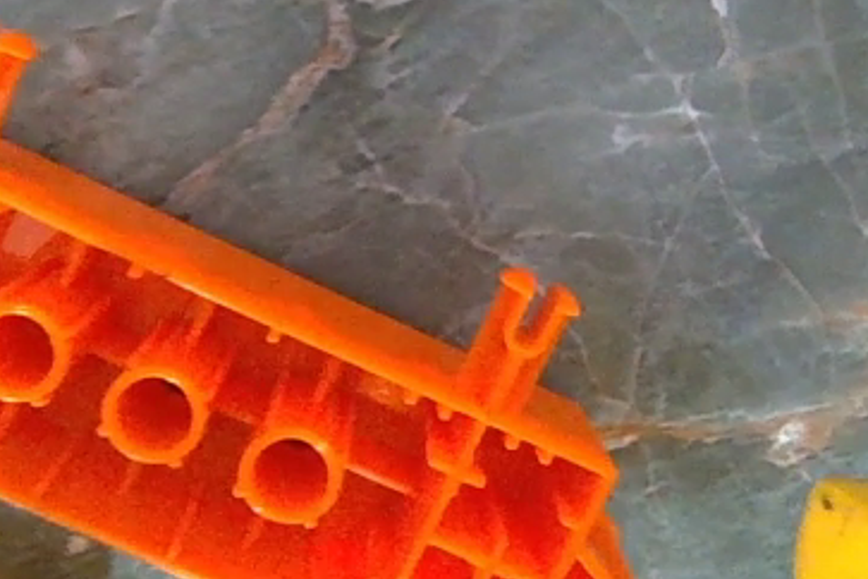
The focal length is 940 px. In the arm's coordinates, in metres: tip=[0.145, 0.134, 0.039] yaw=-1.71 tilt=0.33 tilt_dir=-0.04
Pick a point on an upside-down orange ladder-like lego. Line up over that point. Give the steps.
Upside-down orange ladder-like lego: pixel (137, 398)
Spot straight below the gripper: (392, 475)
Offset right in the image: about -0.028 m
Offset up in the image: about 0.009 m
Image right, in the arm's axes = (cos(yaw), sin(yaw)) = (cos(-1.71), sin(-1.71)) = (-0.139, -0.990)
Image up, in the arm's axes = (-sin(yaw), cos(yaw)) = (0.990, -0.139)
Move = offset right * image right + offset up * image up = -0.028 * (-0.139, -0.990) + 0.009 * (0.990, -0.139) = (0.013, 0.026) m
Target = tip + move = (0.145, 0.134) + (0.013, 0.026) = (0.158, 0.160) m
Length of the move = sqrt(0.013^2 + 0.026^2) = 0.029 m
Lined up before the move (within 0.02 m)? 0.029 >= 0.02, so no
